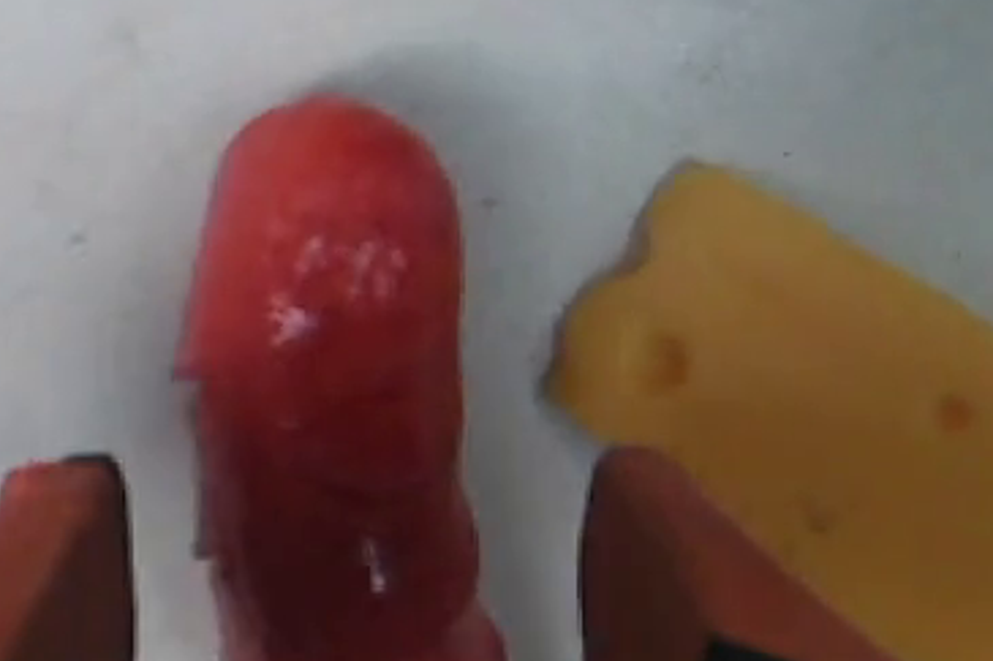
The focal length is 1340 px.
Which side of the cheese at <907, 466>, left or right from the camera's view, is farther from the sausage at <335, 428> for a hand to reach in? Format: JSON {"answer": "right"}
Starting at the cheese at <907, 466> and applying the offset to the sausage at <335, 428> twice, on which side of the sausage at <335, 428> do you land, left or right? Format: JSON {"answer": "left"}
